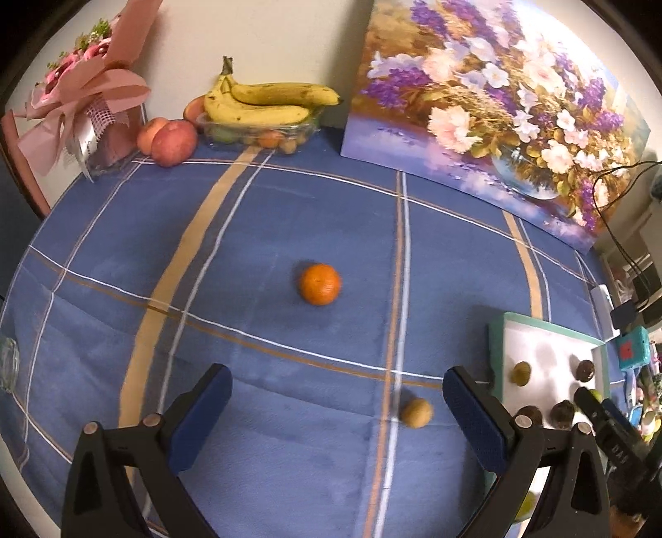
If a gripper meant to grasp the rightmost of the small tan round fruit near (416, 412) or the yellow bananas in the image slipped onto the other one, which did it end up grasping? The yellow bananas.
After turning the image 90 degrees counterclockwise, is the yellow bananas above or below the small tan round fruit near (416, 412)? Below.
